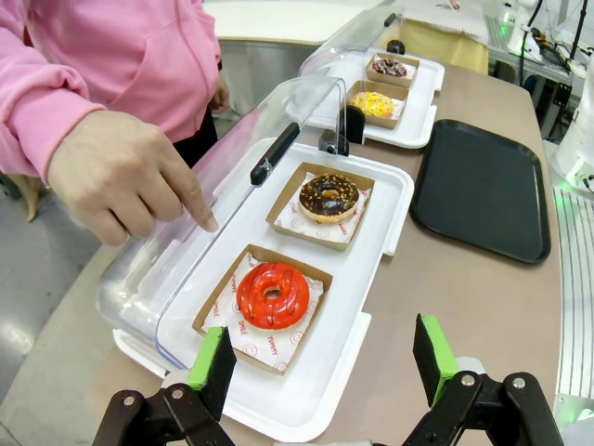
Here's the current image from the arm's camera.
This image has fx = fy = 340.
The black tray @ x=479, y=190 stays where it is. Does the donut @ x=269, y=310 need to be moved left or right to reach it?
right

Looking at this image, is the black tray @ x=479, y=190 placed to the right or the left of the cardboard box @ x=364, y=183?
right

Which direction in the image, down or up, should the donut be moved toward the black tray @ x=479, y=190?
up

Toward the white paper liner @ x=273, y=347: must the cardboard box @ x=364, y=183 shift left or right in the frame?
left

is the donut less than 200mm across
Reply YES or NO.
YES

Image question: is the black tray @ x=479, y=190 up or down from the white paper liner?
up

